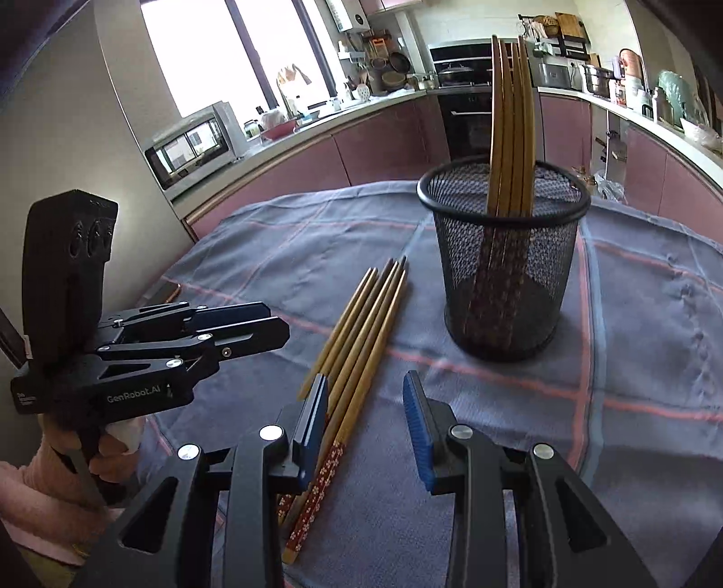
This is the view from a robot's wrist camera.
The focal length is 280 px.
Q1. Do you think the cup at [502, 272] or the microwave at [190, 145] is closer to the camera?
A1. The cup

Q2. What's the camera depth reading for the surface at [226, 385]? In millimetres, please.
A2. 201 mm

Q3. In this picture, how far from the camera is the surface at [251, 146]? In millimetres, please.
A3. 967 mm

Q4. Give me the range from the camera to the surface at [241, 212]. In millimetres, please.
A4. 492 mm

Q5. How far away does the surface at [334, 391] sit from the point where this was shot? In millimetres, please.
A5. 166 mm

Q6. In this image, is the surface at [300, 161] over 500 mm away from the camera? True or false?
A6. True

